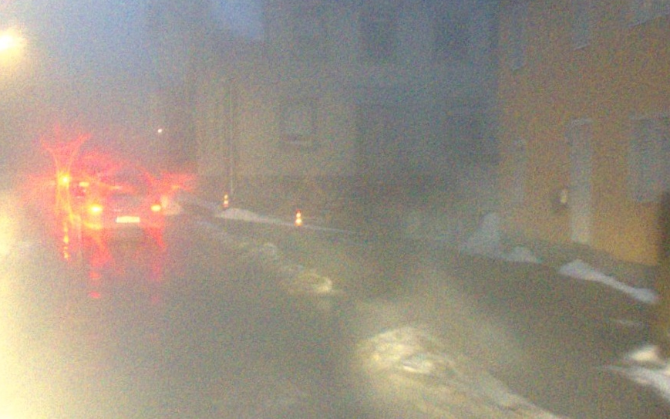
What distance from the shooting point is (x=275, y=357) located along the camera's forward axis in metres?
11.4

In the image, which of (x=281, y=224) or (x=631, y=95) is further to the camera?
(x=281, y=224)

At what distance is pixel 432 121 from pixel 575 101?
16.6m

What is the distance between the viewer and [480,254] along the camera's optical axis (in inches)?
1190

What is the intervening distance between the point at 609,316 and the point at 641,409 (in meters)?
8.09

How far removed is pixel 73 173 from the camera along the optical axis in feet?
126

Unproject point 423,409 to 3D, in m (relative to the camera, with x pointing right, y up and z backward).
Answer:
(0.63, -1.36, -8.98)

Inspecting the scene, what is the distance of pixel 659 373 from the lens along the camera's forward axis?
10850mm

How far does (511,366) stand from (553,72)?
15.6 meters

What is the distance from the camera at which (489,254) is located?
29.9m

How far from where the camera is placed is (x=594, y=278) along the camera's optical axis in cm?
2171

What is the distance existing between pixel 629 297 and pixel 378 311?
19.8 ft

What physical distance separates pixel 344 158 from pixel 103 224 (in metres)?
15.8

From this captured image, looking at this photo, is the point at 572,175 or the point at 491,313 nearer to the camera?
the point at 491,313

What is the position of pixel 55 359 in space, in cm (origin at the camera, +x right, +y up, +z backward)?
(-249, -128, -1101)

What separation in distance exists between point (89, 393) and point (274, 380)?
1.67 meters

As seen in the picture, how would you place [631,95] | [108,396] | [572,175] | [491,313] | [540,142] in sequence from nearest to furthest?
[108,396] → [491,313] → [631,95] → [572,175] → [540,142]

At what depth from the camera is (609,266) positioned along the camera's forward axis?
22.7 metres

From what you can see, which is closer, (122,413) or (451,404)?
(122,413)

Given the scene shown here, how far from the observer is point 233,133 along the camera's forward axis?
129 feet

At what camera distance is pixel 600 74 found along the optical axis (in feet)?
74.5

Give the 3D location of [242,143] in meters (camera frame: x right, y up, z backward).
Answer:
(-2.95, 2.00, -39.41)

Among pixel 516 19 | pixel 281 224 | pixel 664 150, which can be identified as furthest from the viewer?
pixel 281 224
